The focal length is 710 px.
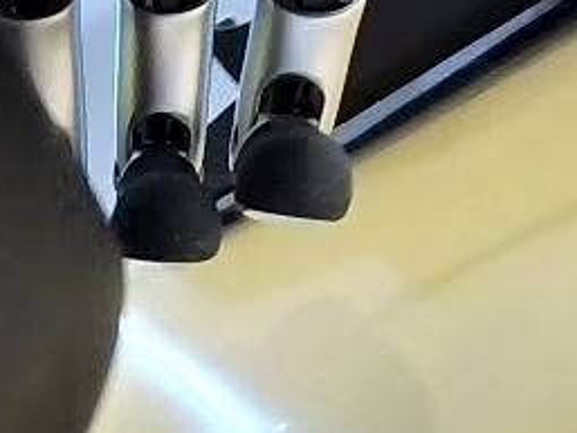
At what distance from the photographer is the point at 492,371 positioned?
0.194 metres

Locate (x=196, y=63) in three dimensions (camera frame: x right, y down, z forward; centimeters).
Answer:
(-1.7, -2.8, 13.2)

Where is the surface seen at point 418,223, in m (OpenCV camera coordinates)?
(0.038, 0.003, 0.233)

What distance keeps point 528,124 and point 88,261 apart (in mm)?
190

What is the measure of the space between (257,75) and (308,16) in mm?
15

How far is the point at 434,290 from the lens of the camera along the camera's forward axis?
0.218m

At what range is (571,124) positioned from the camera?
220 millimetres

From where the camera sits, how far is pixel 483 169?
0.230 m

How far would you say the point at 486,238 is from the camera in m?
0.216

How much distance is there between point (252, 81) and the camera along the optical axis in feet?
0.445

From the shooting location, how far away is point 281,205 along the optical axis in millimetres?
132

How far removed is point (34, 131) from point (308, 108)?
8.3 cm

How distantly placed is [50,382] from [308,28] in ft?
0.288

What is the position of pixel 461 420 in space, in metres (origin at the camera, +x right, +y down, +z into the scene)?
(0.043, 0.053, 0.192)

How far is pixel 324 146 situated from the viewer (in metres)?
0.135

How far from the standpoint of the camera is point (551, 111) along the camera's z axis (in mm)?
226
